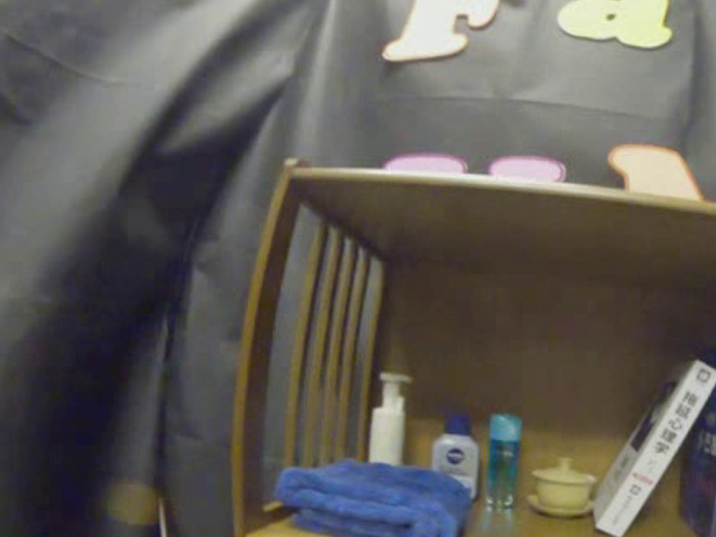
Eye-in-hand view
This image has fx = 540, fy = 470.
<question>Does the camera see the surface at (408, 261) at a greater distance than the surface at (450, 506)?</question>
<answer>yes</answer>
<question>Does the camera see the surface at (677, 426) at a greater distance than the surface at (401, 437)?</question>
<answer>no</answer>
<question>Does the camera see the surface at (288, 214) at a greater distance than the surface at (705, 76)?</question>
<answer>no</answer>
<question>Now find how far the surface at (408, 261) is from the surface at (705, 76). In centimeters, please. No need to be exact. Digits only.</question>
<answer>76</answer>
